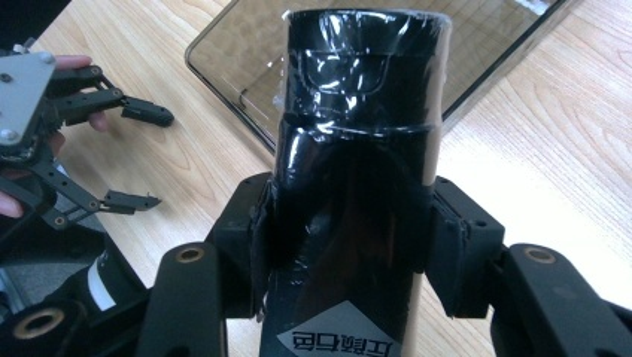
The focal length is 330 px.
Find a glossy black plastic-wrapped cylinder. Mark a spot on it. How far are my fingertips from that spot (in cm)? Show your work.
Where the fingertips would meet: pixel (341, 197), depth ≈ 11.2 cm
Glossy black plastic-wrapped cylinder: pixel (361, 128), depth ≈ 6.8 cm
Forward = object depth - fingertip depth = 6.8 - 11.2 = -4.4 cm
Right of the fingertips ≈ 0.1 cm
Down from the fingertips ≈ -1.7 cm
Distance = sqrt(forward^2 + right^2 + down^2) = sqrt((-4.4)^2 + 0.1^2 + (-1.7)^2) = 4.7 cm
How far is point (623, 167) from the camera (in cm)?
21.1
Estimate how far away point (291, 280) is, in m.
0.08
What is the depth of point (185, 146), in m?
0.30
